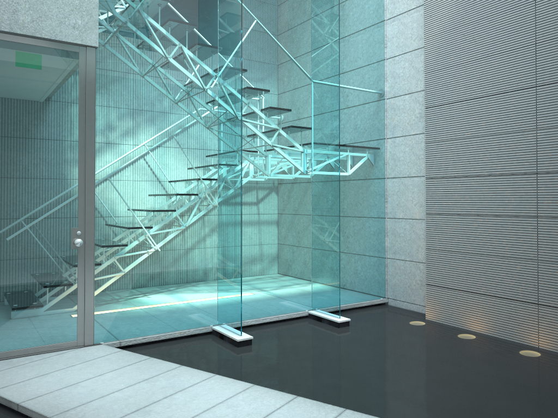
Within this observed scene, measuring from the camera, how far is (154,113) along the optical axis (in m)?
3.56

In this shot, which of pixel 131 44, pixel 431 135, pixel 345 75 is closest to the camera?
pixel 131 44

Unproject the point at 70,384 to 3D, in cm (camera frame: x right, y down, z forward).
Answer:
(-112, 103, 259)

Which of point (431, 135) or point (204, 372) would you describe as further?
point (431, 135)

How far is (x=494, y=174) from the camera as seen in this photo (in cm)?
371

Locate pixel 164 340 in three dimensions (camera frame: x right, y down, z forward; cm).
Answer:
(-85, 110, 359)

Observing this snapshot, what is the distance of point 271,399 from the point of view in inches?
94.2

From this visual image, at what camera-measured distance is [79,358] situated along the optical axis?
9.87 ft

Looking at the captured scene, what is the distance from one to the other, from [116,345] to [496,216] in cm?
296

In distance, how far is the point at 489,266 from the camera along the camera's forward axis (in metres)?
3.75

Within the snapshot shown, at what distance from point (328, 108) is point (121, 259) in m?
2.10

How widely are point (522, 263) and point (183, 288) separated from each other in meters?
2.52

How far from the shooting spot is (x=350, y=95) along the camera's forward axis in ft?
15.2

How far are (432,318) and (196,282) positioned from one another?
6.77ft

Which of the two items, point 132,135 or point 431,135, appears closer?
point 132,135

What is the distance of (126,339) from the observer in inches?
135

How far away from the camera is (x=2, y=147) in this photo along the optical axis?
3.02 metres

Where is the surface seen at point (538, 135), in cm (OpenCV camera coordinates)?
(185, -40, 344)

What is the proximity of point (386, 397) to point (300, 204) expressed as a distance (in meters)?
2.02

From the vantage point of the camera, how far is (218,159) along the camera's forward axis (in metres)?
3.84

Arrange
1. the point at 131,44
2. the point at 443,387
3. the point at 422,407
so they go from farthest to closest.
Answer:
the point at 131,44, the point at 443,387, the point at 422,407

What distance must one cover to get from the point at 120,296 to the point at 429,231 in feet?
8.52

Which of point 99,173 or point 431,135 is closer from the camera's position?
point 99,173
